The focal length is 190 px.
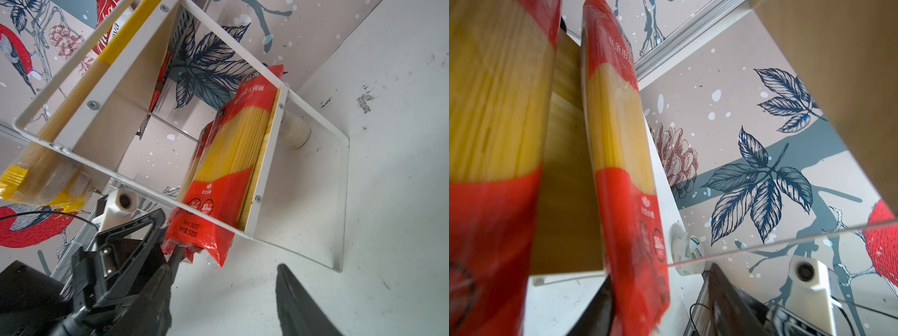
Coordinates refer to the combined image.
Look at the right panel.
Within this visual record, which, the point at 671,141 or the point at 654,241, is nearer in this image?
the point at 654,241

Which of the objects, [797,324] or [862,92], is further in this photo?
[797,324]

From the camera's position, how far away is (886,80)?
0.070 metres

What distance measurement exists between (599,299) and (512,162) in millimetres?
66

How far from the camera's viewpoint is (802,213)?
542mm

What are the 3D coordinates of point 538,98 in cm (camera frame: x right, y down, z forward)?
(-7.6, -3.7, 10.2)

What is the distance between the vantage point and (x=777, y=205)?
1.854 ft

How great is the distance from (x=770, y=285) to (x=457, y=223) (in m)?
0.723

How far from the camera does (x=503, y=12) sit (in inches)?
3.81

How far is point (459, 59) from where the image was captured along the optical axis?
7.2 centimetres

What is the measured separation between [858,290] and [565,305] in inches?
26.85

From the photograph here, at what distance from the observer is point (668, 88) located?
2.216 feet

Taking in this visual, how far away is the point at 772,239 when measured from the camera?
0.581m

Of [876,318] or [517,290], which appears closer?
[517,290]

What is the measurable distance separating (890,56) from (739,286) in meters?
0.712

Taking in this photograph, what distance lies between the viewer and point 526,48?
10.4cm

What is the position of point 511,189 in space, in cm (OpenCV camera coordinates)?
(-6.9, 0.9, 7.8)
